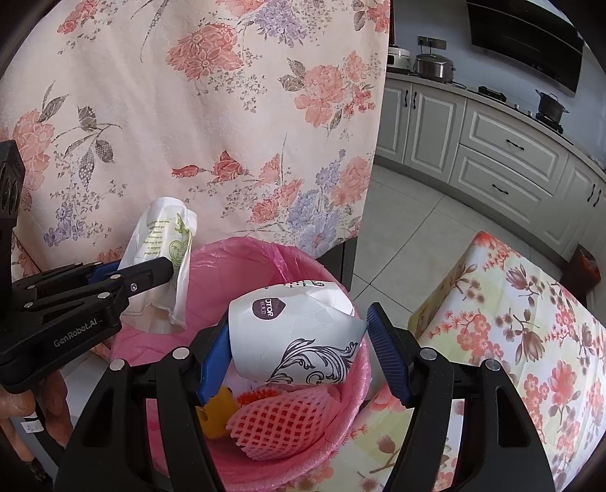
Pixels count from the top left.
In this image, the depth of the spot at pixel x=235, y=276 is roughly 26.9 centimeters.
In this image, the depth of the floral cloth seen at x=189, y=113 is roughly 20.8 centimeters.
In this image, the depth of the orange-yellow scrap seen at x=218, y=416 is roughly 20.7 centimeters.
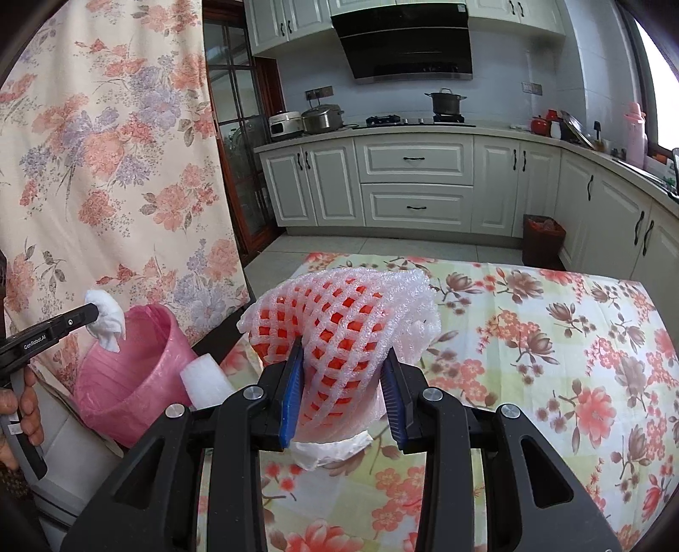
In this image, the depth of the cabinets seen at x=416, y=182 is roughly 151.4 centimeters.
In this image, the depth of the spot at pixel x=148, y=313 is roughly 37.2 centimeters.
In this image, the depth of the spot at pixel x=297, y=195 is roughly 188.1 centimeters.
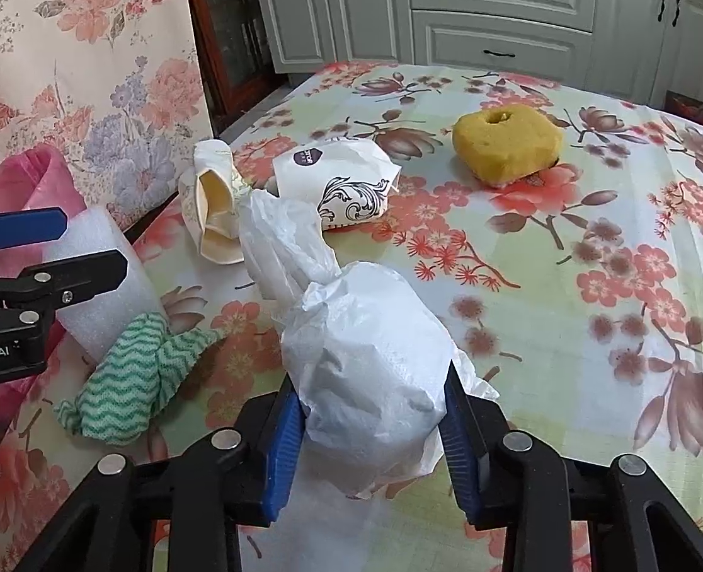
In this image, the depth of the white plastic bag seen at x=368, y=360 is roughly 9.9 centimeters.
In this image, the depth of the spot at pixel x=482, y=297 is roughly 18.7 centimeters.
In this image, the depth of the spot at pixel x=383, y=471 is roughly 10.4 centimeters.
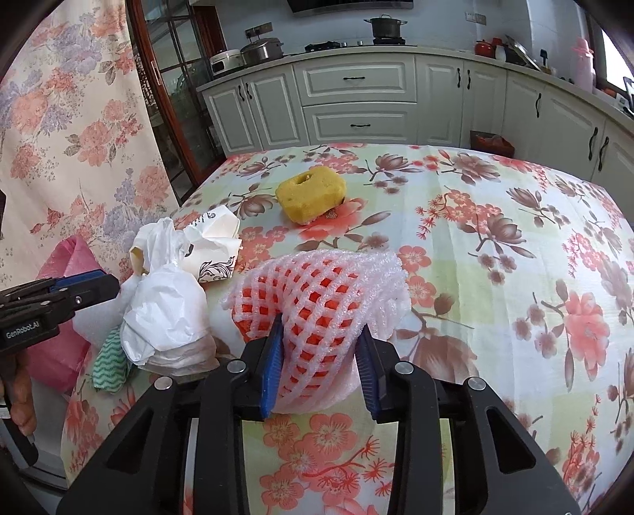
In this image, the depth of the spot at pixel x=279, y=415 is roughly 13.4 centimeters.
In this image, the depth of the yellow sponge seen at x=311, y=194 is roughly 23.5 centimeters.
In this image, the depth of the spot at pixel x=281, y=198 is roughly 24.1 centimeters.
